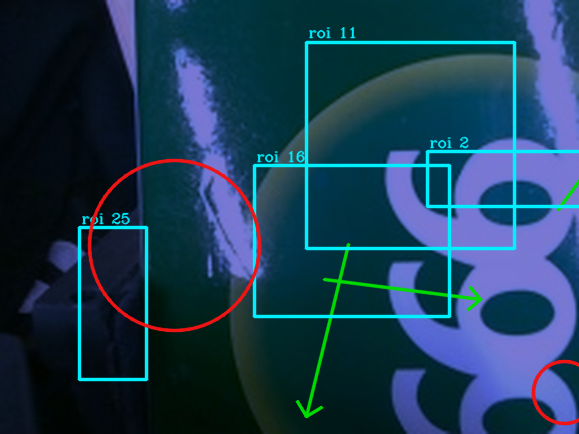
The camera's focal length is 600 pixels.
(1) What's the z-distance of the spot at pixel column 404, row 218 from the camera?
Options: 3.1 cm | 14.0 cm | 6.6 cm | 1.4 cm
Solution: 6.6 cm
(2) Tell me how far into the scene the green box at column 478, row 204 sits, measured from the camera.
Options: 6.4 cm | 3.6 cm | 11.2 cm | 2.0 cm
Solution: 6.4 cm
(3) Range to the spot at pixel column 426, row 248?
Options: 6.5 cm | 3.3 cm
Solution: 6.5 cm
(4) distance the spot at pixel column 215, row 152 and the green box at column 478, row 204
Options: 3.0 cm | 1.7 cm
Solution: 3.0 cm
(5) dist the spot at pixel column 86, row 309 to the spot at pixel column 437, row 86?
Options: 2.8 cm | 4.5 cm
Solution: 4.5 cm
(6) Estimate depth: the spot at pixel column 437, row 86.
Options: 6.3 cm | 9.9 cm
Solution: 6.3 cm
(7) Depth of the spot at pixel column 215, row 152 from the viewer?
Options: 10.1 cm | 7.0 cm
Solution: 7.0 cm
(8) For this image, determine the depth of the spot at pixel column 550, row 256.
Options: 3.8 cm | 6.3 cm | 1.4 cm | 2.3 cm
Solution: 6.3 cm
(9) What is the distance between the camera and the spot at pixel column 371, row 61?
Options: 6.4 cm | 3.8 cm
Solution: 6.4 cm
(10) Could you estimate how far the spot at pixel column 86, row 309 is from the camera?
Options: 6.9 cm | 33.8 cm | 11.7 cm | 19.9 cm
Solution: 6.9 cm
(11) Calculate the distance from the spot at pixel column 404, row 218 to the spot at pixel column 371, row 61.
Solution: 1.8 cm
